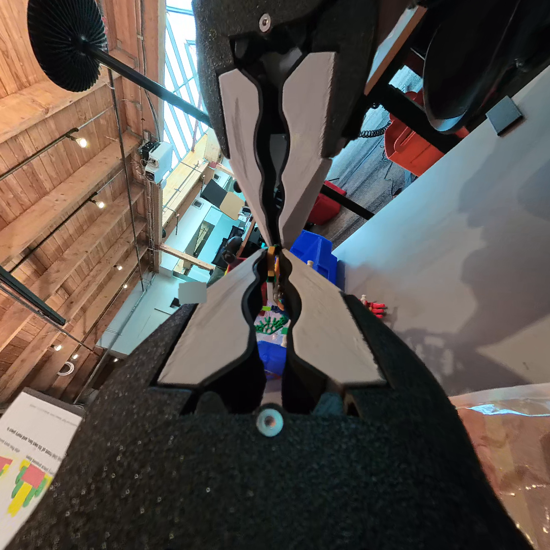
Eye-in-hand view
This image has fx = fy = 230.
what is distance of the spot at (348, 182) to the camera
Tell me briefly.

2607 millimetres, roughly.

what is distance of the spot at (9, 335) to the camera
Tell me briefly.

3358 millimetres, roughly.

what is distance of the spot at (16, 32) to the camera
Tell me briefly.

2129 millimetres, roughly.

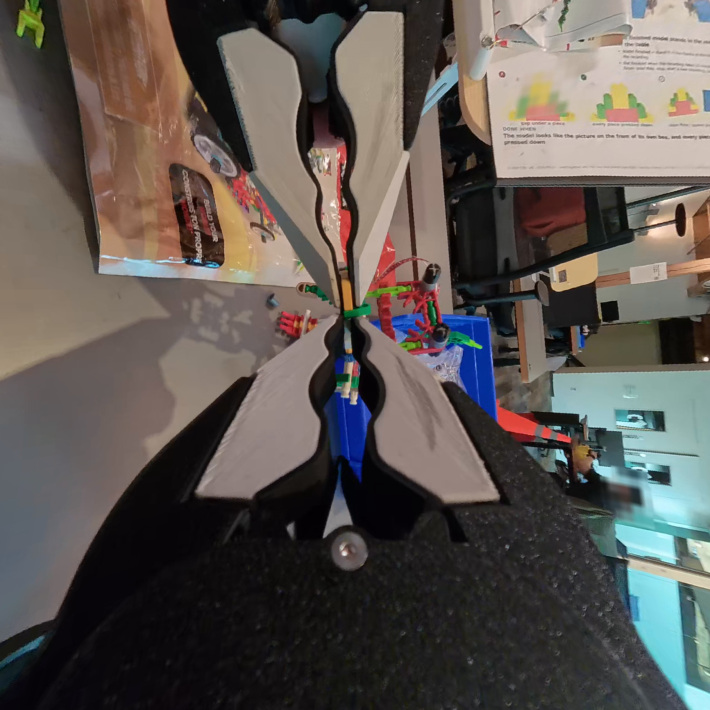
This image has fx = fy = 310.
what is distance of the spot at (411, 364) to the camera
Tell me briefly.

102 millimetres, roughly.

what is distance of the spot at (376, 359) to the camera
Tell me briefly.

104 millimetres, roughly.

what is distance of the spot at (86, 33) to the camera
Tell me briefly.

178 millimetres, roughly.

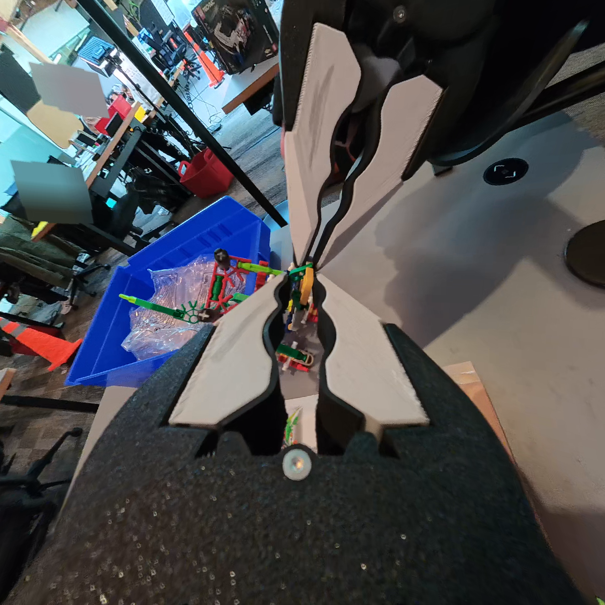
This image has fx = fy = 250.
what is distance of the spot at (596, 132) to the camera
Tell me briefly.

890 millimetres, roughly.

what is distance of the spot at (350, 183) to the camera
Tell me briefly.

126 millimetres, roughly.

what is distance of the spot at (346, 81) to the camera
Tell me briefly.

111 millimetres, roughly.

